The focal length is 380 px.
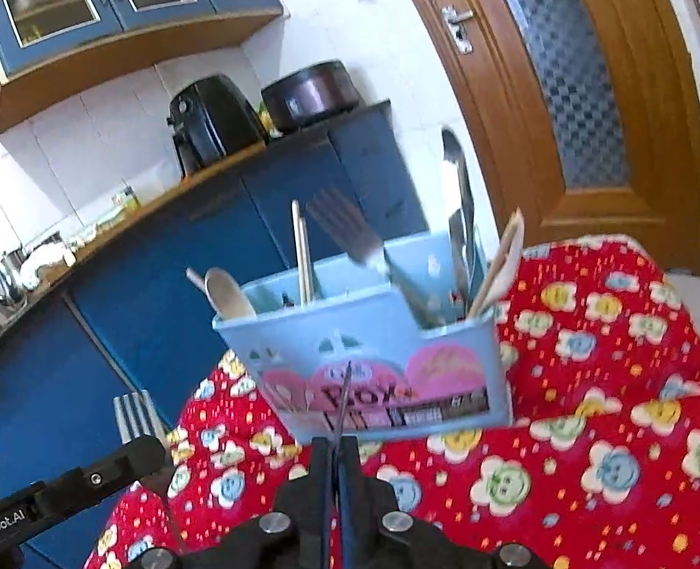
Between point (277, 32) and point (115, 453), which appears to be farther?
point (277, 32)

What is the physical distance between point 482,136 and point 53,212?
4.623 ft

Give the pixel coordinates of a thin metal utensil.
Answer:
(343, 405)

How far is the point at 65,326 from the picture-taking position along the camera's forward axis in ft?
1.698

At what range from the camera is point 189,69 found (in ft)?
4.131

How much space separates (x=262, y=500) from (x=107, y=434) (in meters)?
0.484

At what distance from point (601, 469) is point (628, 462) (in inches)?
0.76

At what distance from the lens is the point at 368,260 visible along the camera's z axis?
26.8cm

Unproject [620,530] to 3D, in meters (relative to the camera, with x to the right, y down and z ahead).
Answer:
(0.155, 0.126, 0.139)

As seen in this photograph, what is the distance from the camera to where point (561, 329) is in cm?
31.8

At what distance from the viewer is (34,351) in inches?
18.31

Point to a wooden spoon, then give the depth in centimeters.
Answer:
(229, 291), 28.0 centimeters

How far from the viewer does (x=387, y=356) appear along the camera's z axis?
23.2 centimetres

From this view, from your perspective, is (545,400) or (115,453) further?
(545,400)

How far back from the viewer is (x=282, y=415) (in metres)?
0.294

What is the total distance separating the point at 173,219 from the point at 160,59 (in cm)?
91.3

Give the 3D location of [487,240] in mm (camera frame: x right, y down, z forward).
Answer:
(557, -191, 1481)

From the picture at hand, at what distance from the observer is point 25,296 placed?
713mm

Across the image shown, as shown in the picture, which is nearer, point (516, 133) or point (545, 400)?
point (545, 400)
